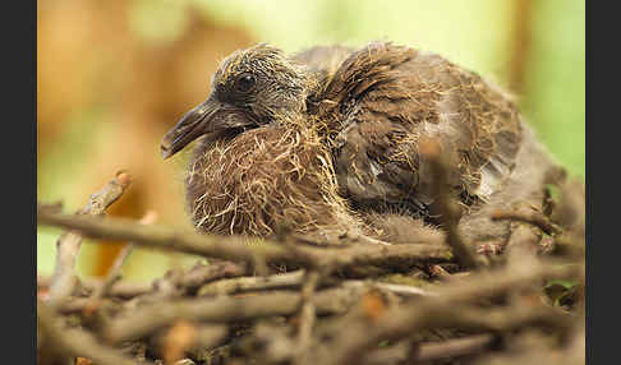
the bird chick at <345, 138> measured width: 0.072 m
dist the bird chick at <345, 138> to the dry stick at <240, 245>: 0.092 m
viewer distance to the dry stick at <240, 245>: 0.270 m
